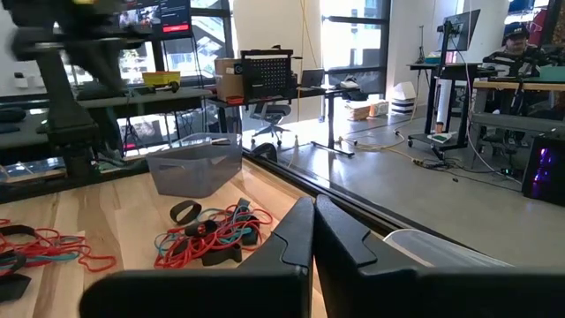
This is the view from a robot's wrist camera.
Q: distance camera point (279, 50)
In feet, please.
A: 8.0
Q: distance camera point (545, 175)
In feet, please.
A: 7.3
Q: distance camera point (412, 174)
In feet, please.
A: 9.3
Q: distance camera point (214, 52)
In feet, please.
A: 11.4
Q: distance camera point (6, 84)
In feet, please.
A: 7.1
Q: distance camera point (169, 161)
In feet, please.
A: 1.8
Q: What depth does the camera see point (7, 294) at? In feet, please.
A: 1.0
